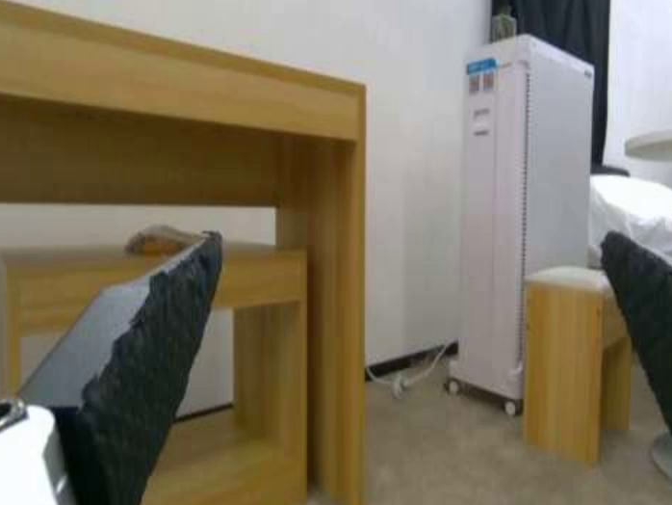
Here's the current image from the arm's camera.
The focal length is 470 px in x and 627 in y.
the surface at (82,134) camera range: 42.2 in
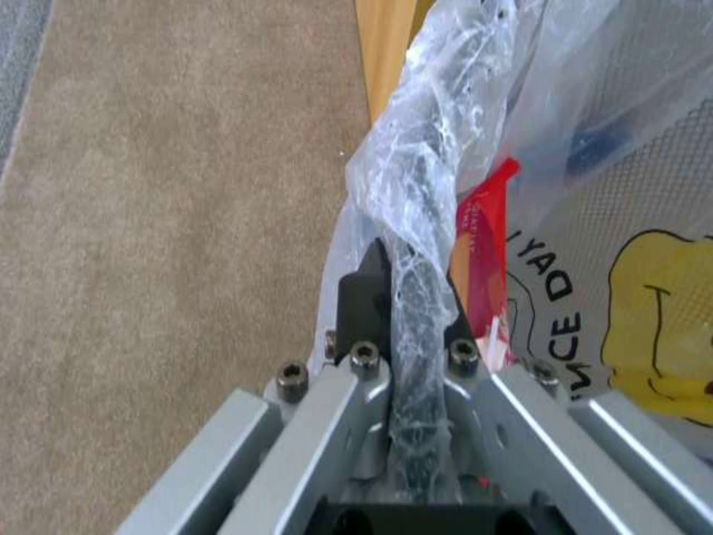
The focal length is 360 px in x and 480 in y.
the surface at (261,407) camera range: 3.3 in
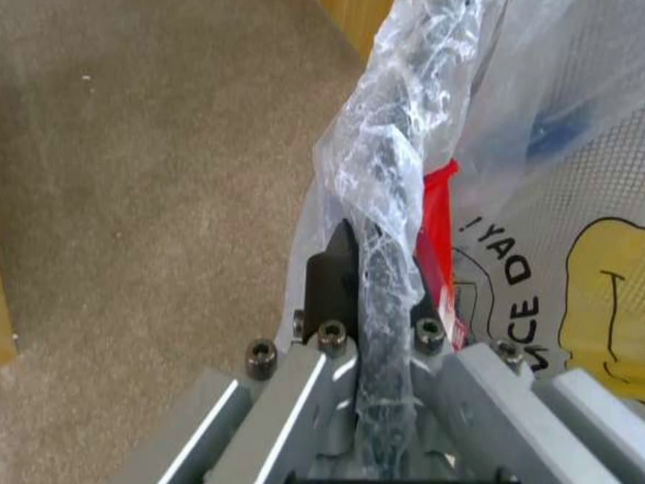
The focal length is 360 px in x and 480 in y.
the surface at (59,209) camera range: 20.7 in
